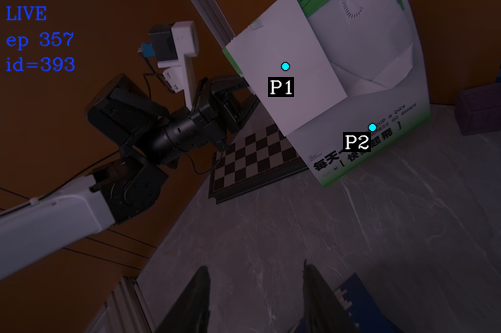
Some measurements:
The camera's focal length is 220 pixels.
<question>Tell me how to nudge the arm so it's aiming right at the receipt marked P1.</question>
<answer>3.1 cm right, then 6.1 cm up</answer>
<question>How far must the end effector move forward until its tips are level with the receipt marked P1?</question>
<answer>20.9 cm</answer>
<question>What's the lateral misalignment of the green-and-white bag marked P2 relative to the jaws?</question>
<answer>16.0 cm right</answer>
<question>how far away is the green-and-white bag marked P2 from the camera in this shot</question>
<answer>30.3 cm</answer>
